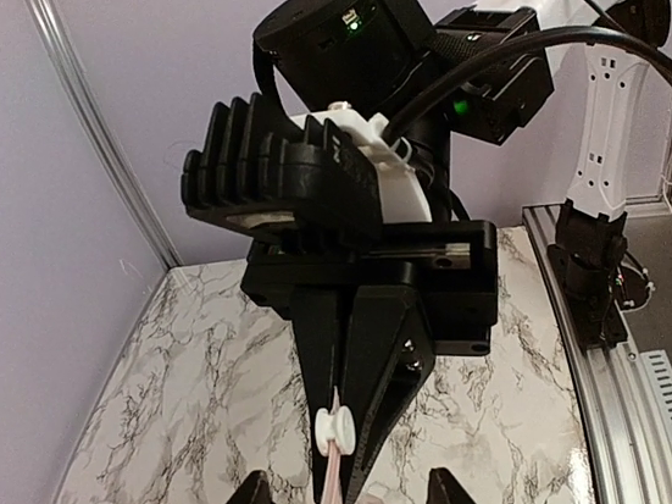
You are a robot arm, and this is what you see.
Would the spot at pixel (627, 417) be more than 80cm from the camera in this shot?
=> no
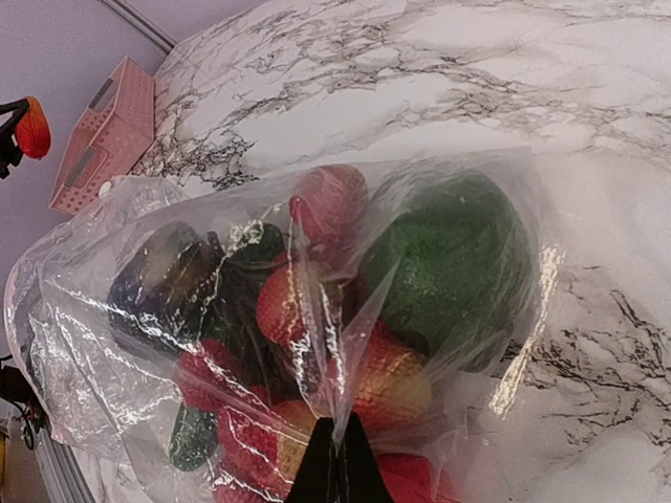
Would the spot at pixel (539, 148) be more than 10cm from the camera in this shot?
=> yes
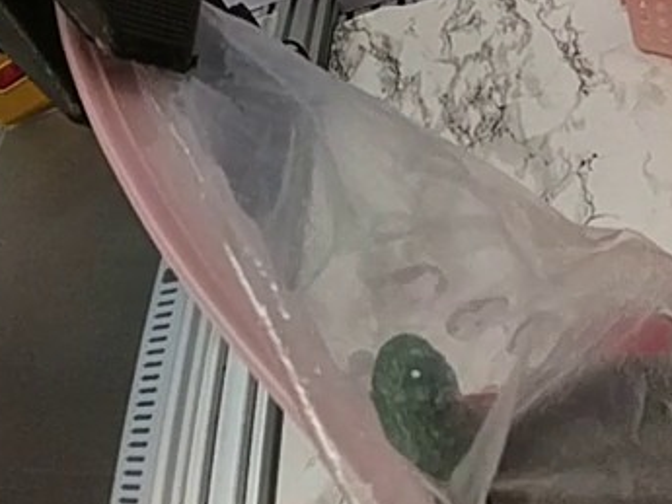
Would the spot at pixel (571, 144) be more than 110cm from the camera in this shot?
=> no
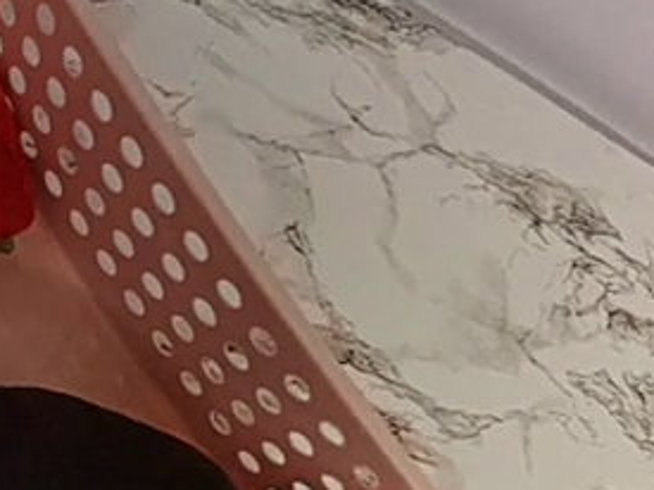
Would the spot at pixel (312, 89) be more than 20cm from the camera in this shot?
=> yes
